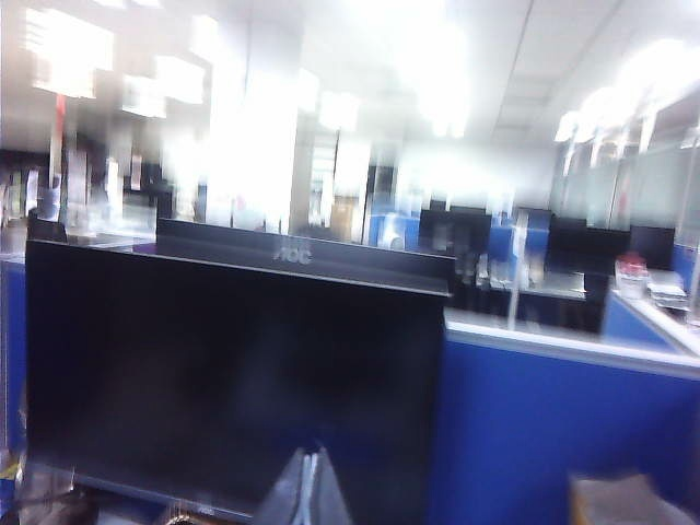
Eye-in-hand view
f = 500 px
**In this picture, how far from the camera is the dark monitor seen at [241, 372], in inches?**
Around 26.7 inches.

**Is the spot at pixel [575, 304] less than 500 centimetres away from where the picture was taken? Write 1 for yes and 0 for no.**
1

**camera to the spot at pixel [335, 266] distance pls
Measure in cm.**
Around 85.9 centimetres.

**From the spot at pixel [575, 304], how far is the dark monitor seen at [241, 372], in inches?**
Around 103.1 inches.

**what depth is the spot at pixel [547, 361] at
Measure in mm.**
Around 723 millimetres.

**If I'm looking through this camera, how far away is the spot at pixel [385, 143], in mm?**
Around 4076 millimetres.

